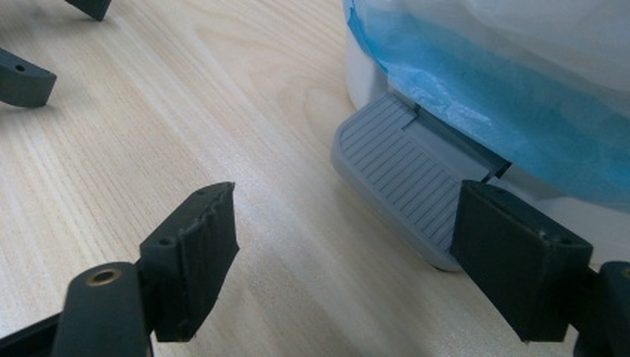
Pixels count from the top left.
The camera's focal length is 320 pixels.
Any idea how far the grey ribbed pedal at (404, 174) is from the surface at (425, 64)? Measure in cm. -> about 4.0 centimetres
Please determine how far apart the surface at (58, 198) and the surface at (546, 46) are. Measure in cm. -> about 17.1 centimetres
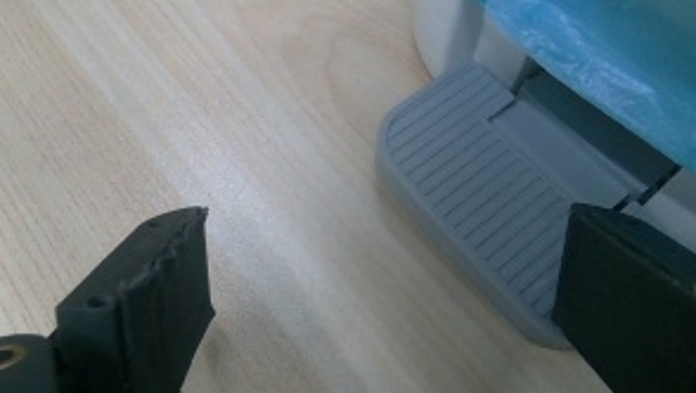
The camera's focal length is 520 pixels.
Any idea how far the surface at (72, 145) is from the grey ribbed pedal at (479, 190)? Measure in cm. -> about 10.3 centimetres
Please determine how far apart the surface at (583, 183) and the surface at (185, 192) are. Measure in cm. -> about 9.4 centimetres
